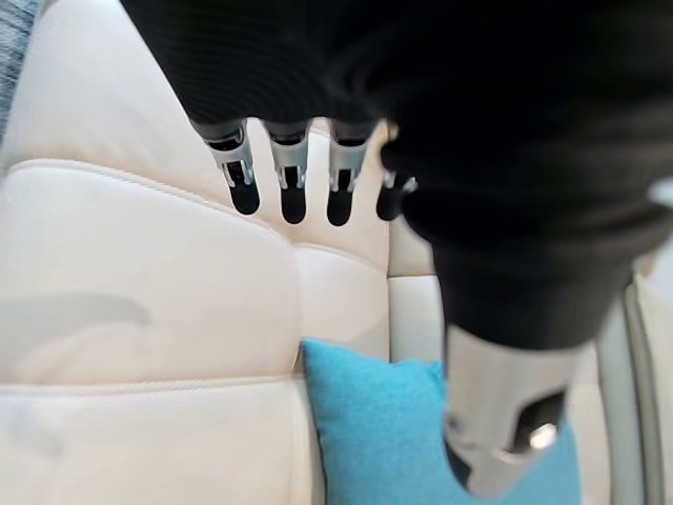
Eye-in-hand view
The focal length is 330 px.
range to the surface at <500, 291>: 5.5 centimeters
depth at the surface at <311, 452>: 40.7 centimeters
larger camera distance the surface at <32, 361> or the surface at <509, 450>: the surface at <32, 361>
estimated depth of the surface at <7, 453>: 22.3 centimeters
